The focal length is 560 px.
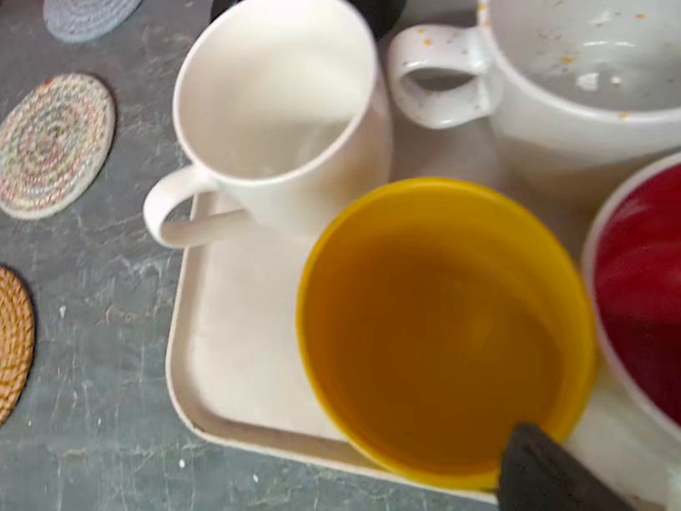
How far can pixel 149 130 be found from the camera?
0.344 meters

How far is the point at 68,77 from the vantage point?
36.6 centimetres

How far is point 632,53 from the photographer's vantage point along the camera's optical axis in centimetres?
27.6

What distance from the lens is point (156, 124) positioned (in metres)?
0.345

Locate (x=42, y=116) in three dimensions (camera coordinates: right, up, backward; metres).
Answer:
(-0.214, 0.091, -0.363)

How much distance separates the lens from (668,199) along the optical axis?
21.6cm

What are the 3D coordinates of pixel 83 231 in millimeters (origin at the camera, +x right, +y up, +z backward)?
(-163, 12, -335)

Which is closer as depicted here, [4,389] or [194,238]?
[194,238]

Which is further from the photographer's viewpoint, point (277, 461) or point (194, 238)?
point (277, 461)

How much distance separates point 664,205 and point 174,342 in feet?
0.695

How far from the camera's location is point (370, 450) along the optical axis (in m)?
0.169

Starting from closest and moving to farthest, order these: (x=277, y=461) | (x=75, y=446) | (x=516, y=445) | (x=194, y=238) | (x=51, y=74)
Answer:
(x=516, y=445) → (x=194, y=238) → (x=277, y=461) → (x=75, y=446) → (x=51, y=74)

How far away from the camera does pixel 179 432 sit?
0.949 ft

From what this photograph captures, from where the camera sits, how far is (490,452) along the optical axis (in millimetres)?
251

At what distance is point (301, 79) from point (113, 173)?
15.6cm

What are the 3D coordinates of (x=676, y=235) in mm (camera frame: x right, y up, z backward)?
(123, 10, -249)

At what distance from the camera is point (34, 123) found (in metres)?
0.362

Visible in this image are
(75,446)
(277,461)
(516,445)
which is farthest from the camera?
(75,446)

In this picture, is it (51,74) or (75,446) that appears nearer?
(75,446)

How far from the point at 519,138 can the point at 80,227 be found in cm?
25.7

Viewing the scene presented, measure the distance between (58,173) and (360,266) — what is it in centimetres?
23.6

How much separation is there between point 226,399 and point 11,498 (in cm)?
13.5

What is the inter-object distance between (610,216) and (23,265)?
321 mm
